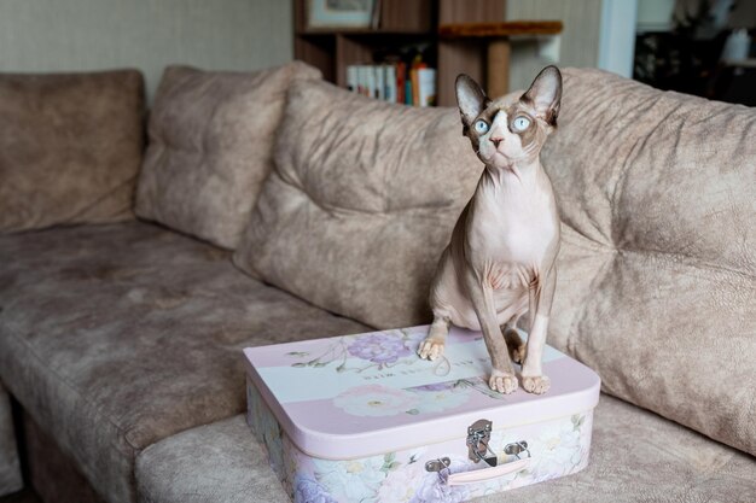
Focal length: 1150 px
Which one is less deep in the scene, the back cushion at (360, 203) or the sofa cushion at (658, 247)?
the sofa cushion

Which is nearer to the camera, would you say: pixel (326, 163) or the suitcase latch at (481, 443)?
the suitcase latch at (481, 443)

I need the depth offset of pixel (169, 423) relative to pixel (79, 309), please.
-0.43m

